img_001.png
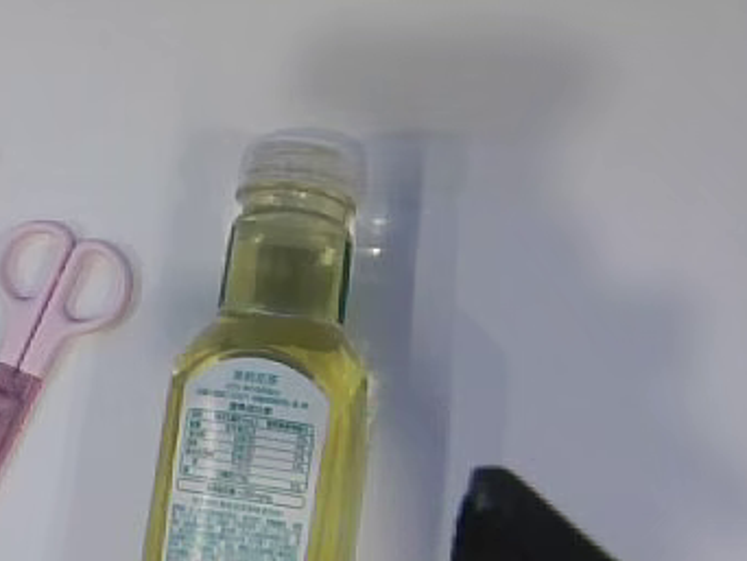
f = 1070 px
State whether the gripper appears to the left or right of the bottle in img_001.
left

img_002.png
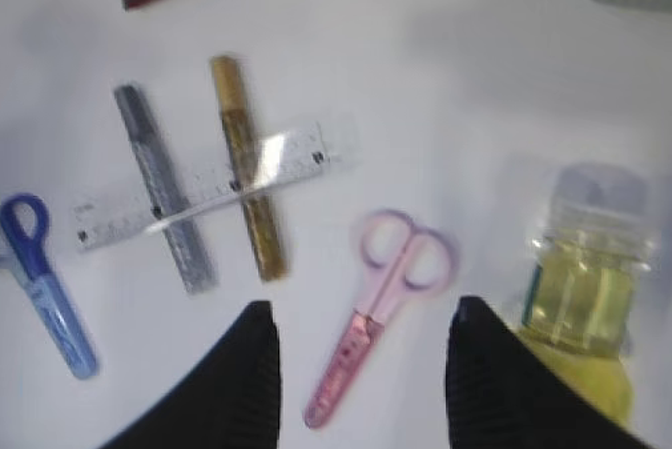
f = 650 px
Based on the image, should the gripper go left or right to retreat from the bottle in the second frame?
left

